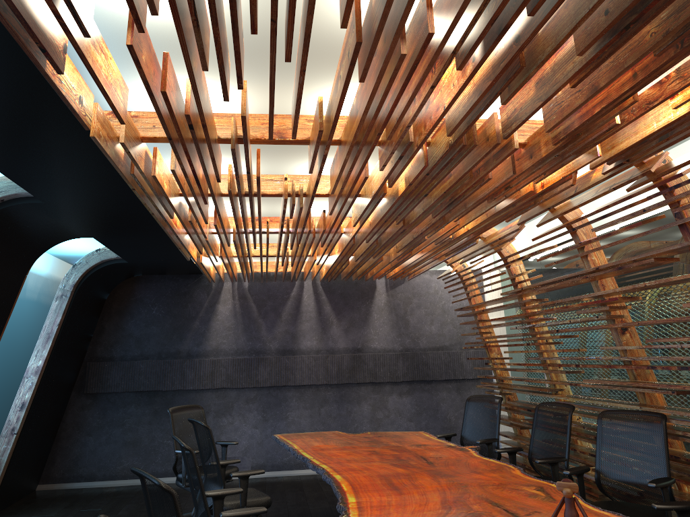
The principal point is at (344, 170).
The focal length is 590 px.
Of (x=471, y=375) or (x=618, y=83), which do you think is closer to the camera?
(x=618, y=83)

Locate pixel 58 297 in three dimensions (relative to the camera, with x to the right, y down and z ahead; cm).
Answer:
(-377, 168, 778)

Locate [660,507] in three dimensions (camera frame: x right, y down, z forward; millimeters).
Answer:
(1868, 2002, 3497)

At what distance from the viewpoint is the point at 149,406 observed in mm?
9016

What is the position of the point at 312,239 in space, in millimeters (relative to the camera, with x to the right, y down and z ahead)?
(-350, 743, 6326)

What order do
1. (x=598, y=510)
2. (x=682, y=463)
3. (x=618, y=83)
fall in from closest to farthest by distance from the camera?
(x=618, y=83) < (x=598, y=510) < (x=682, y=463)

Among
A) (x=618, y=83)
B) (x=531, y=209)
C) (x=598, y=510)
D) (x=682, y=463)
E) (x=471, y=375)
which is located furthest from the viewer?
(x=471, y=375)

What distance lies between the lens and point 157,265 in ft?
27.9

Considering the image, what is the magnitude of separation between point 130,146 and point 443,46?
203cm

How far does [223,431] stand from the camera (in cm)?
904

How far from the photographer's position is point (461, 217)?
5.52 metres

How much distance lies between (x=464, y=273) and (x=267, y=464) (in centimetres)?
419

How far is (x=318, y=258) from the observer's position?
25.7 ft

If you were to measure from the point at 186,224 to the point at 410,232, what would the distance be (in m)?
2.45

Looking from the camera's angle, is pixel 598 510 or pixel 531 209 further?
pixel 531 209

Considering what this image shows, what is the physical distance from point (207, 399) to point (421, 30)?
325 inches

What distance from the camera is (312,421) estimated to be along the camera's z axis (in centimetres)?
925

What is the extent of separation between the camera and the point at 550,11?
220cm

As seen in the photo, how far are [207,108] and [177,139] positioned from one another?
0.43 metres

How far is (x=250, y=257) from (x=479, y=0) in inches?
226

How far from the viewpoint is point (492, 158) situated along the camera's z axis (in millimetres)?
4023

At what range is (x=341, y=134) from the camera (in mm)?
3956
